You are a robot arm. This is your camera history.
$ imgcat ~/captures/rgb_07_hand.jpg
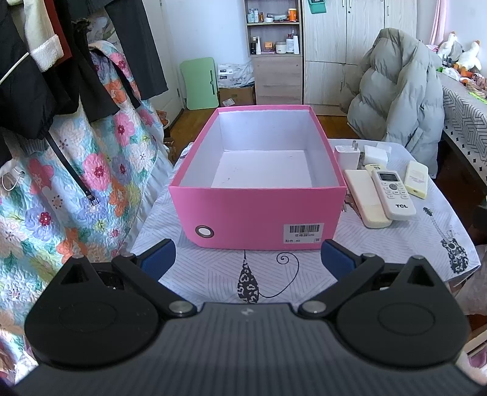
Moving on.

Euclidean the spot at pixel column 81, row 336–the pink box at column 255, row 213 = 228 mm
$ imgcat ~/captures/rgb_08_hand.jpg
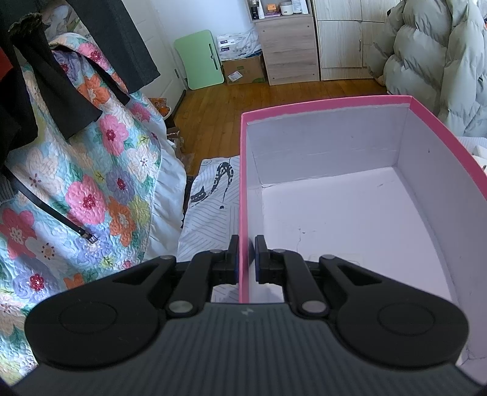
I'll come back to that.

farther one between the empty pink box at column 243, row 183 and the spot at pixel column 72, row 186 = the spot at pixel column 72, row 186
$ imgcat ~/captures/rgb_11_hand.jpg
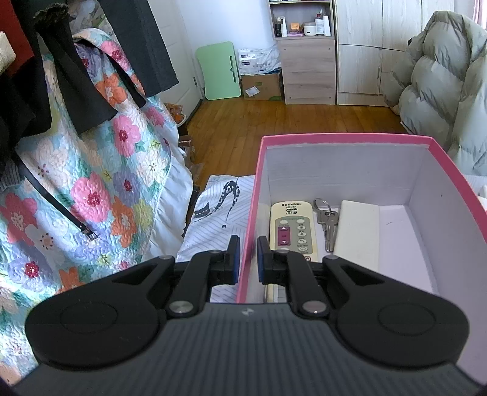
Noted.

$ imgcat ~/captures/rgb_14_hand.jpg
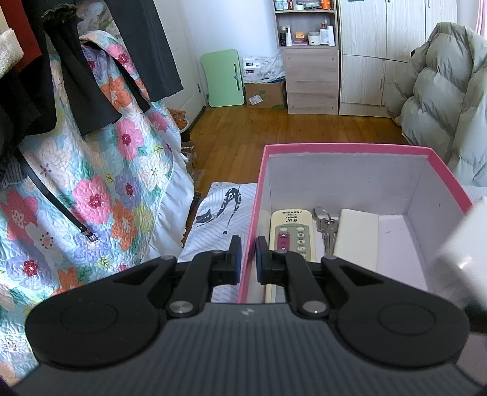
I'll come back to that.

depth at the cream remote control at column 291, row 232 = 256 mm
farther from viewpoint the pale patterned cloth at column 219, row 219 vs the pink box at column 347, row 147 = the pale patterned cloth
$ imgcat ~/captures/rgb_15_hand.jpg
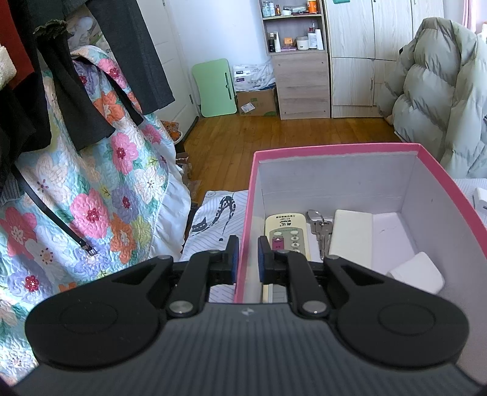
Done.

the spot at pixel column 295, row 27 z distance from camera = 1538 mm
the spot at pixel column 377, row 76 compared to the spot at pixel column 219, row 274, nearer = the spot at pixel column 219, row 274
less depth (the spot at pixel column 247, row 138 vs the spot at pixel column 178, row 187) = the spot at pixel column 178, row 187
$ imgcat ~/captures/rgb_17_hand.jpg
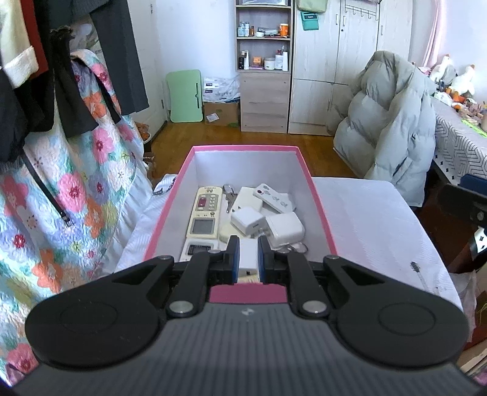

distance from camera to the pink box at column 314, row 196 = 307 mm
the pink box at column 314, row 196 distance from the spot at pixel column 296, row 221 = 74 mm
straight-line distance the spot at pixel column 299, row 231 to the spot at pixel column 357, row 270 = 280 mm
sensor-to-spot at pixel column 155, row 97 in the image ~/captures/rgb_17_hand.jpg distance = 2106 mm
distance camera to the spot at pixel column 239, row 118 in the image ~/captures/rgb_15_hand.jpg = 2170 mm
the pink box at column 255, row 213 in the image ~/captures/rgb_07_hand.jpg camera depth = 259 mm
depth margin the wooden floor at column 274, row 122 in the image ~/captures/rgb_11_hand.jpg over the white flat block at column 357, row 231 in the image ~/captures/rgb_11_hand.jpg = 1509 mm
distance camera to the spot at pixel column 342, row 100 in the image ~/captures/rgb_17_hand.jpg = 1255 mm
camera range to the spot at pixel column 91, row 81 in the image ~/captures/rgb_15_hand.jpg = 644 mm
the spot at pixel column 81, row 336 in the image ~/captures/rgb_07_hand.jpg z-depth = 38 mm
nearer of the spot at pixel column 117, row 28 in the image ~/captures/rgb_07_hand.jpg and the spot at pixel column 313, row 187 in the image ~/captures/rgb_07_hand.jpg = the spot at pixel column 313, row 187 in the image ~/captures/rgb_07_hand.jpg
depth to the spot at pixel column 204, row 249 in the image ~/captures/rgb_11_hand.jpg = 260 mm
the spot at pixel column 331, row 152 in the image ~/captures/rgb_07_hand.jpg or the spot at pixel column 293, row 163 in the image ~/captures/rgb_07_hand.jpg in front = the spot at pixel column 331, row 152 in the image ~/captures/rgb_07_hand.jpg
